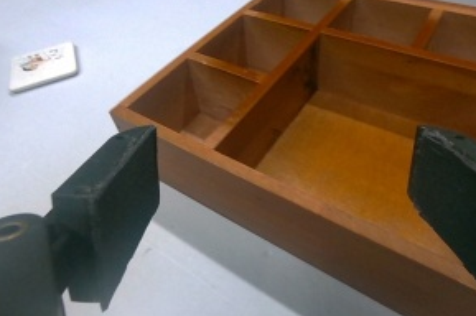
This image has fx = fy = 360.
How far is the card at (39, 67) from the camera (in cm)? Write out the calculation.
Real span ≈ 6.0 cm
Edges: (10, 76), (76, 56)
Apparent span = √((76 - 10)² + (76 - 56)²) = 69 px
Distance from the camera = focal length · real span / apparent span = 360 · 6.0 / 69 = 31.3 cm
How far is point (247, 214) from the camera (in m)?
0.183
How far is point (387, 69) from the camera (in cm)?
22.7
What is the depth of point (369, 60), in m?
0.230
